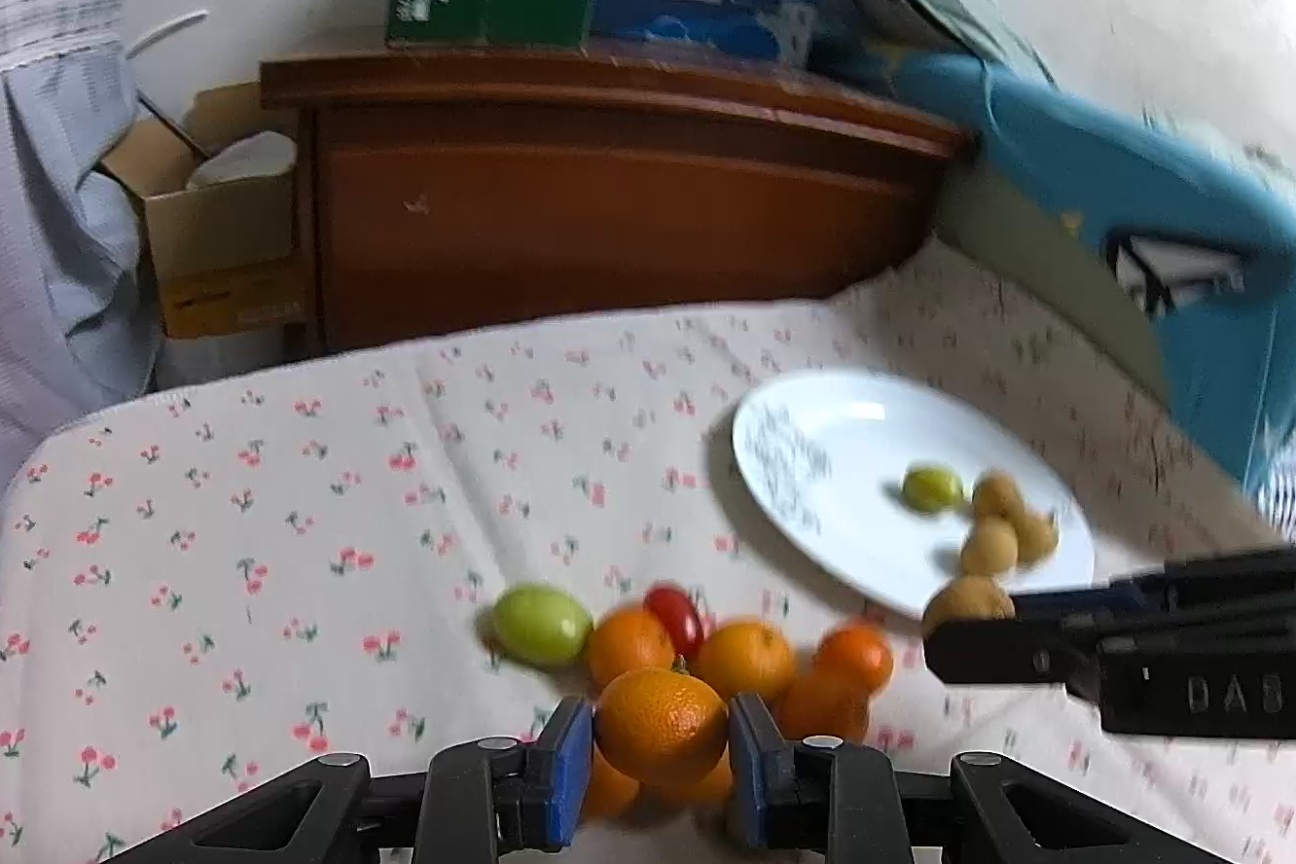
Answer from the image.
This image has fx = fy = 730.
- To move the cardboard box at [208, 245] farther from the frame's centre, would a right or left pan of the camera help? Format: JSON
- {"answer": "right"}
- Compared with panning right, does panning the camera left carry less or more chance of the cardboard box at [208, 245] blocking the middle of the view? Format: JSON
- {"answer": "more"}
